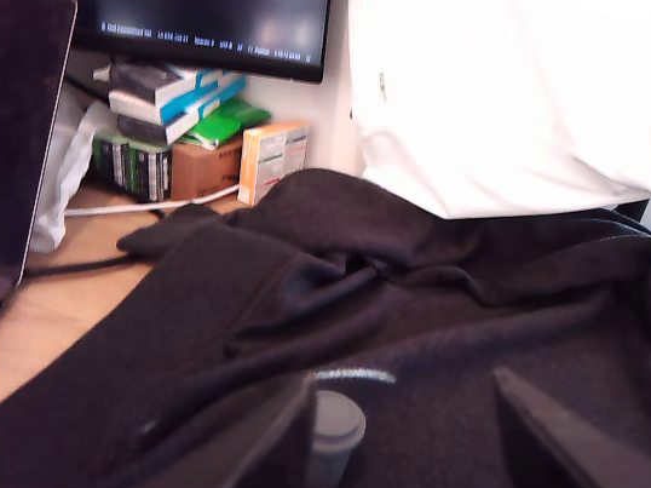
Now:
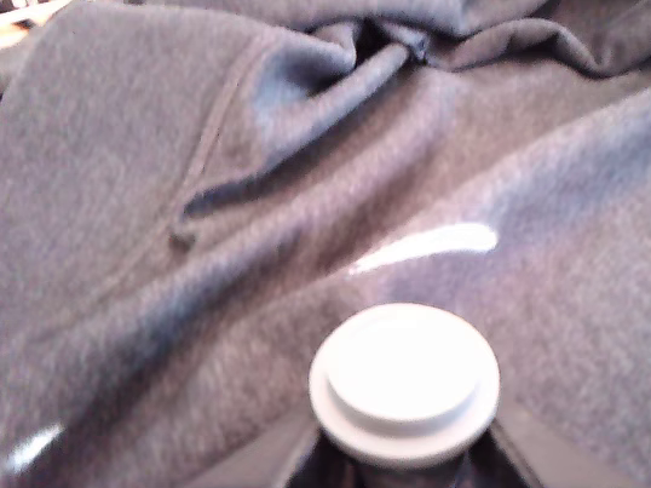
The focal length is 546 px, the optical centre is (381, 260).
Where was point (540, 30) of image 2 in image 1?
[455, 274]
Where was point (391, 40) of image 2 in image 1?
[368, 265]
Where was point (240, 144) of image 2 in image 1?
[272, 307]
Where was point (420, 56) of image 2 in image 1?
[384, 275]
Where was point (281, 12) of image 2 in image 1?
[310, 241]
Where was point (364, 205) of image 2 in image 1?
[330, 350]
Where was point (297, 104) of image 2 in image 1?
[307, 292]
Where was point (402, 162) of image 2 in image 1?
[355, 331]
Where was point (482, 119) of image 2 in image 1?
[410, 317]
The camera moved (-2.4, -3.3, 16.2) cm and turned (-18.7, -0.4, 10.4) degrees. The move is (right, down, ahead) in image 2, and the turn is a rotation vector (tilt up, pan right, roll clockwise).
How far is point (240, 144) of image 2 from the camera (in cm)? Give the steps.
Match in image 1: (272, 307)
Lens distortion: small
Without the rotation = (272, 307) rotated by (18.7, 0.4, -10.4) degrees = (268, 146)
Shift in x = 268 - 240 = 28 px
Pixels from centre = 268 - 381 = -113 px
Depth = (focal length * move right - pixels from centre * move ahead) / shift = (546 * (-2.4) - (-113) * 16.2) / 28 = (-1310.4 - (-1830.6)) / 28 = 520.2 / 28 = 18.6 cm
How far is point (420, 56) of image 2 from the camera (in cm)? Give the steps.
Match in image 1: (384, 275)
Lens distortion: small
Without the rotation = (384, 275) rotated by (18.7, 0.4, -10.4) degrees = (374, 92)
Shift in x = 374 - 420 = -46 px
Pixels from centre = 374 - 381 = -7 px
Depth = (focal length * move right - pixels from centre * move ahead) / shift = (546 * (-2.4) - (-7) * 16.2) / (-46) = (-1310.4 - (-113.4)) / (-46) = -1197 / (-46) = 26.0 cm
